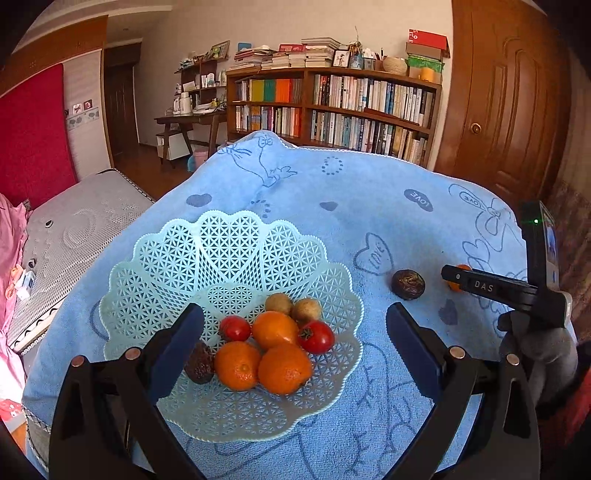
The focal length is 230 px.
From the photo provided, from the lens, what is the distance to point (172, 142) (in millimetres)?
2449

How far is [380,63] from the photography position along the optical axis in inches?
36.02

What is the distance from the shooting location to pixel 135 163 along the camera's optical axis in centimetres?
282.4

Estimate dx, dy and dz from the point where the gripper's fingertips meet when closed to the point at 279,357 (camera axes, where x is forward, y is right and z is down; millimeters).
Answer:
(9, -9, 44)

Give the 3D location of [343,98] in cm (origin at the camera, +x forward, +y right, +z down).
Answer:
(117.4, 31.3, -88.7)

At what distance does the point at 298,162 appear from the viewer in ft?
1.641

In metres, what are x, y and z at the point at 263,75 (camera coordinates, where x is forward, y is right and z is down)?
(1.416, -0.226, -1.293)

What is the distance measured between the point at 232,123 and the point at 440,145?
1662mm

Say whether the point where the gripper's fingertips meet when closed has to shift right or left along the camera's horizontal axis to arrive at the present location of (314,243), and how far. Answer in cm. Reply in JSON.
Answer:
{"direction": "right", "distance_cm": 2.2}

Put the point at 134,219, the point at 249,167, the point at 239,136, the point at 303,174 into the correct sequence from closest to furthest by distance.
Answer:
the point at 249,167
the point at 303,174
the point at 134,219
the point at 239,136

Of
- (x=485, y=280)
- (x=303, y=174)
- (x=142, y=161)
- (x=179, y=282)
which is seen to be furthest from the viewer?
(x=142, y=161)

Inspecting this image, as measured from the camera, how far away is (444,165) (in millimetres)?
1134

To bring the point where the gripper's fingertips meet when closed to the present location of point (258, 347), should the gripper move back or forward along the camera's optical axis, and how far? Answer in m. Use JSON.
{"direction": "forward", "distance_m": 0.044}

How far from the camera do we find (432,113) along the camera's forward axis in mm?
899

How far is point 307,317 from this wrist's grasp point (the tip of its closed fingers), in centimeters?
6.3

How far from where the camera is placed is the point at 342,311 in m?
0.187

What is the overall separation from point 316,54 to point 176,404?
5.141 ft

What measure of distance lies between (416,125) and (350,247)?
108.8 centimetres

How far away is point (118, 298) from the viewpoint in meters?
0.146

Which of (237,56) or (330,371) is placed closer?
(330,371)

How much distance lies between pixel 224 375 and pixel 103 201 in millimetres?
1582

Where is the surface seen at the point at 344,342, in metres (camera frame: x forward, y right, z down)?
(0.162, 0.040, 0.078)

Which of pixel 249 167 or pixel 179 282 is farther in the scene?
pixel 249 167

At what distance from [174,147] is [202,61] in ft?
3.983

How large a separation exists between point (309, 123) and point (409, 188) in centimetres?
117.5

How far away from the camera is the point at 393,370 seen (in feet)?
0.561

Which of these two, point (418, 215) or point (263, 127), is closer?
point (418, 215)
